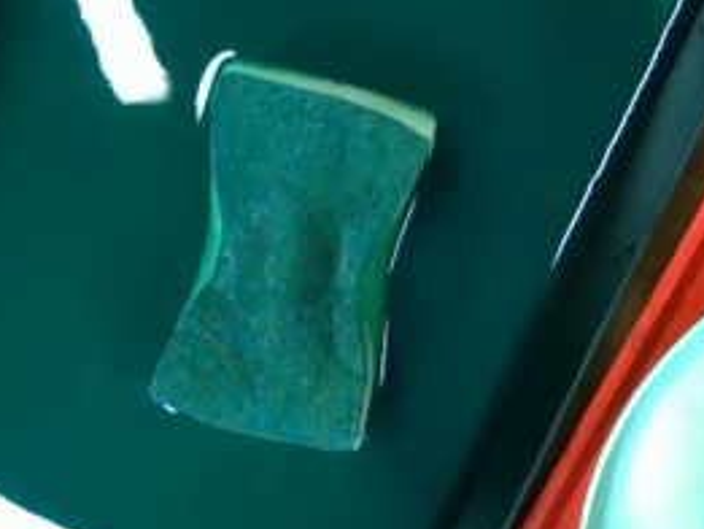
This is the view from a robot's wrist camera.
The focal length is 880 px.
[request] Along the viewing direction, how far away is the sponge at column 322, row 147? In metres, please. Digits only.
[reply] 0.206
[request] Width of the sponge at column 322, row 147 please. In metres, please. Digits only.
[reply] 0.046
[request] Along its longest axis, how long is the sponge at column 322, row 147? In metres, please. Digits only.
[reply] 0.090
